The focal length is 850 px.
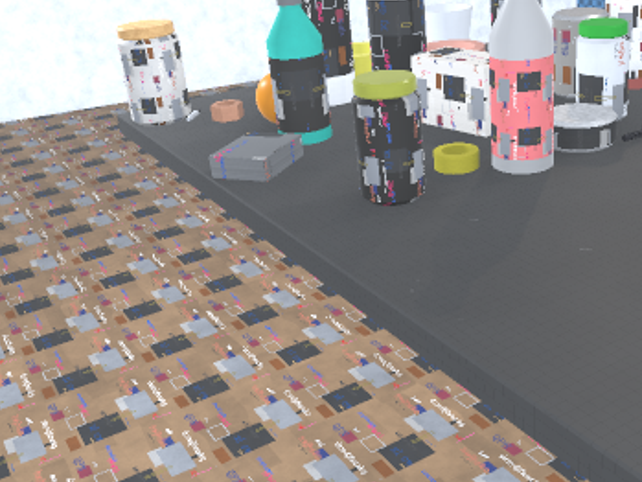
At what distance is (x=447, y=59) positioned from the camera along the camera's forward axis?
102.1 cm

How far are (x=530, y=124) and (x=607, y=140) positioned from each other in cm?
11.9

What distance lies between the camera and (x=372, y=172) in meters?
0.824

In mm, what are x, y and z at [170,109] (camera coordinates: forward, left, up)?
(1183, 204, 180)

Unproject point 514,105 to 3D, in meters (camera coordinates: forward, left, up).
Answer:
(0.853, -0.197, 0.139)

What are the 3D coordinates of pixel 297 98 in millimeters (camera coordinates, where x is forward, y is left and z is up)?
(1024, 28, 172)

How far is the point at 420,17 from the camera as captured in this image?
108.9 centimetres

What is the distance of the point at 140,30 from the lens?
1138mm

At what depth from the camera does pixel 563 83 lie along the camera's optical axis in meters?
1.113

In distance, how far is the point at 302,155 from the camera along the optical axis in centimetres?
100.7

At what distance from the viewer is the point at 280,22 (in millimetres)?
1005

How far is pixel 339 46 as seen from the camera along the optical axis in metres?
1.173

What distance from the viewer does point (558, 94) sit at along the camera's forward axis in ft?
3.704

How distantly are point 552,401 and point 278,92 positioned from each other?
61.7 centimetres
